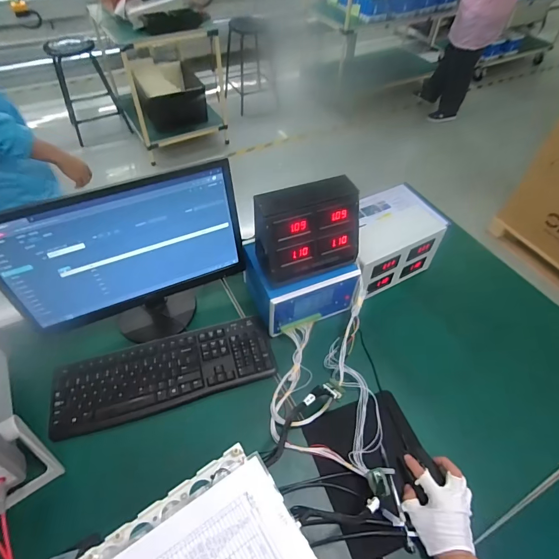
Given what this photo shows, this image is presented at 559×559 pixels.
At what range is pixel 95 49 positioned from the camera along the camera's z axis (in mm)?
2284

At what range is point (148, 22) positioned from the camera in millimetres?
1924

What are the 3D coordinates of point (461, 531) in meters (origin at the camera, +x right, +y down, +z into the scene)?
(0.279, 0.386, 0.542)

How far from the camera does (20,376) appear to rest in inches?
26.90

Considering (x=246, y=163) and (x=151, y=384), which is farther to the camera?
(x=246, y=163)

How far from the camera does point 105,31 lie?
2.164m

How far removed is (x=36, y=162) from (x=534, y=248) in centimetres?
223.6

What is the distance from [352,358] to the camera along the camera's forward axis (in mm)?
782

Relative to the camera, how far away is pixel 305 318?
799 mm

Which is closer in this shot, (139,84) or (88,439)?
(88,439)

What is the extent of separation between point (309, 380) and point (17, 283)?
570mm

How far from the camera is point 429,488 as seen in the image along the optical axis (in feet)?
1.903

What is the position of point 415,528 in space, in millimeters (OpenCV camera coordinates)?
(217, 398, 566)

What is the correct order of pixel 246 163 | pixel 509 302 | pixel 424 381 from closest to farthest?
1. pixel 509 302
2. pixel 424 381
3. pixel 246 163

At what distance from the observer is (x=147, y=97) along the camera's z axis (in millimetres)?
2219

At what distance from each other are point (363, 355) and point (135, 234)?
533 millimetres

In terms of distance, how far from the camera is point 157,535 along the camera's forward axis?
1.479 ft

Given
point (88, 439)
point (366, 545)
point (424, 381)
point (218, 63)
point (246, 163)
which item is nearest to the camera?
point (366, 545)

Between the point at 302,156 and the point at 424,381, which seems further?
the point at 302,156

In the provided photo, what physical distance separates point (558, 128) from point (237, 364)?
5.881ft

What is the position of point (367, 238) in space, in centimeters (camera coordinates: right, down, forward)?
(22.7, -10.4, 91.4)

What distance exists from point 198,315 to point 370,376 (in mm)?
409

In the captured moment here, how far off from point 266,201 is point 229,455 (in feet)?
1.359
